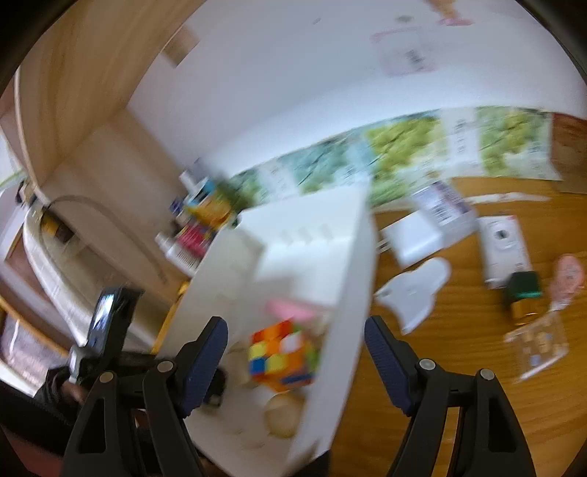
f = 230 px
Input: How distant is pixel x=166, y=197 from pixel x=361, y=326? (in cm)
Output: around 50.5 cm
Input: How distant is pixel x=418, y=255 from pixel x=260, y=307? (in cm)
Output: around 23.0 cm
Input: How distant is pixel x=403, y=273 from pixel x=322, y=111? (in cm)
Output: around 27.1 cm
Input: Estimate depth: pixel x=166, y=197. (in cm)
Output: around 46.7 cm
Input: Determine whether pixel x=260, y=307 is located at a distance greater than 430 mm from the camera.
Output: no
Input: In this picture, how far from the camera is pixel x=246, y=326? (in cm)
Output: around 32.3 cm
